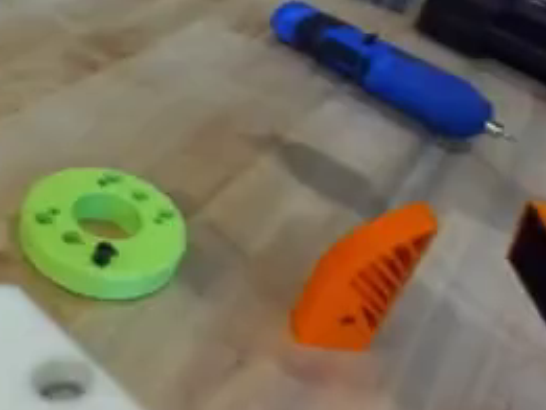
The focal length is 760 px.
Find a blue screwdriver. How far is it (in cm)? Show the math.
Pixel: (413, 86)
Edge pixels: (282, 7), (498, 135)
Size in the image = √((498 - 282)² + (135 - 7)²) = 251 px
Actual size ≈ 21.4 cm
Distance from the camera = focal length × actual size / size in the image = 760 × 21.4 / 251 = 64.8 cm
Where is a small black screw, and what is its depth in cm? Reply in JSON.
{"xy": [107, 249], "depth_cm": 37.6}
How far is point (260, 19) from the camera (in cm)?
72.3
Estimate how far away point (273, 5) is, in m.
0.761
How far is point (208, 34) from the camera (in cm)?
66.6
